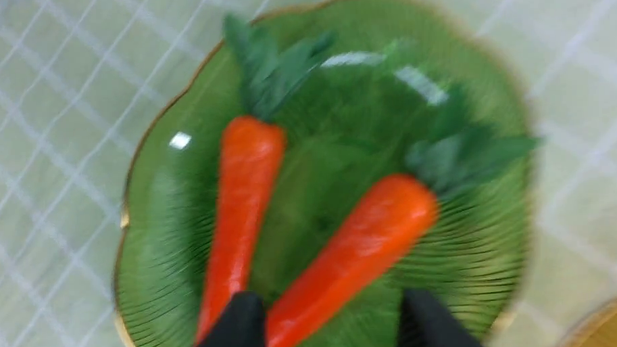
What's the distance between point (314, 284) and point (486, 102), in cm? about 13 cm
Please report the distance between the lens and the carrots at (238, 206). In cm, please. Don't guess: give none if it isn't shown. about 37 cm
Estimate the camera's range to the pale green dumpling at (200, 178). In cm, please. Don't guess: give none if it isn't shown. none
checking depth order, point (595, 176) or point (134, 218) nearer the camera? point (595, 176)
